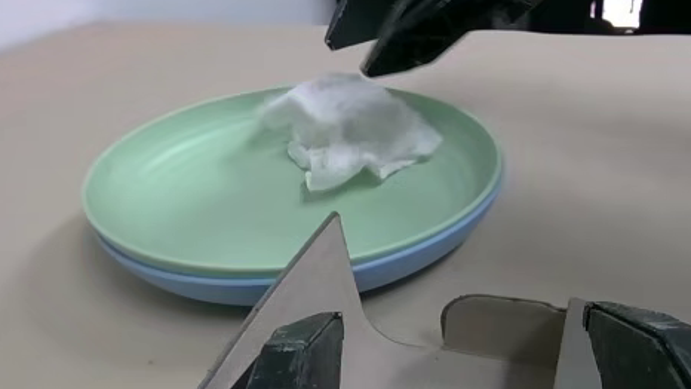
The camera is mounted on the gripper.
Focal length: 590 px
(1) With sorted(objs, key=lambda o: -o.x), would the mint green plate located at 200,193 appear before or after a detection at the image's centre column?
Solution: After.
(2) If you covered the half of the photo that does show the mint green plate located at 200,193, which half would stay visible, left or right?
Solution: Right.
